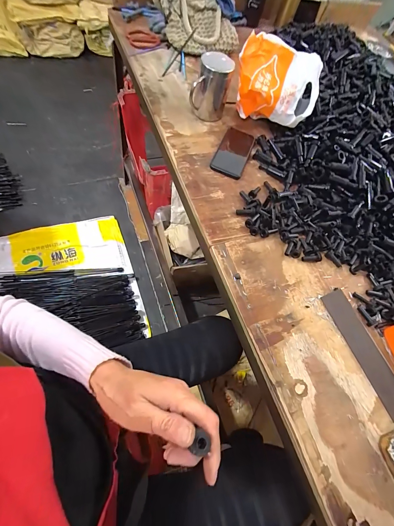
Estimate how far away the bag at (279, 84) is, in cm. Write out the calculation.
Opposite edges: (277, 36), (277, 123)
Physical size ≈ 21.5 cm
Size in the image = 123 - 36 = 87 px
Focal length ≈ 260 px
Depth = focal length * physical size / size in the image = 260 * 21.5 / 87 = 64.3 cm
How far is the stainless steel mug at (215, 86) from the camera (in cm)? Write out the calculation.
Opposite edges: (220, 52), (202, 120)
Physical size ≈ 17.1 cm
Size in the image = sqrt((220 - 202)^2 + (120 - 52)^2) = 70 px
Depth = focal length * physical size / size in the image = 260 * 17.1 / 70 = 63.5 cm
